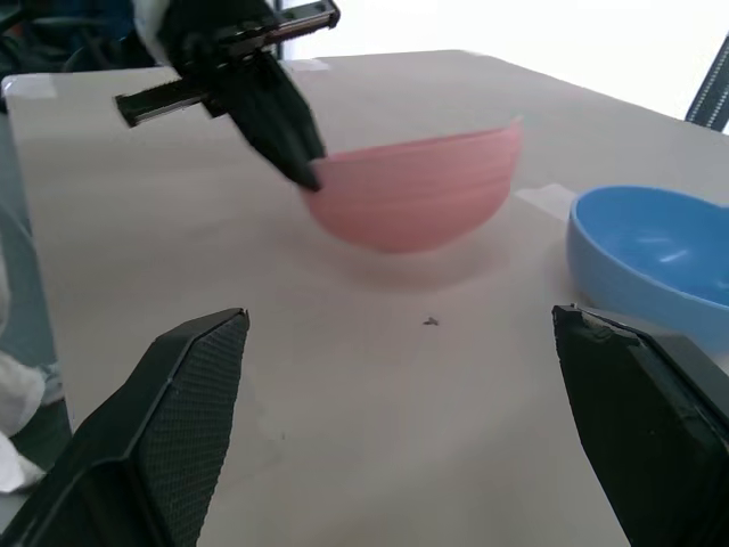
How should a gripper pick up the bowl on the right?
Pinch its rim gently
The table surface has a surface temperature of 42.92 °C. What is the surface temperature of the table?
42.92 °C
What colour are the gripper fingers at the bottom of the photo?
Black
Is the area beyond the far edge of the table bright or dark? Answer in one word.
Bright
Depth of the spot at pixel column 425, row 333 from the viewer?
Roughly 10.0 inches.
What's the z-distance of the pink bowl @ column 422, row 201 from the camera?
Roughly 9.1 inches.
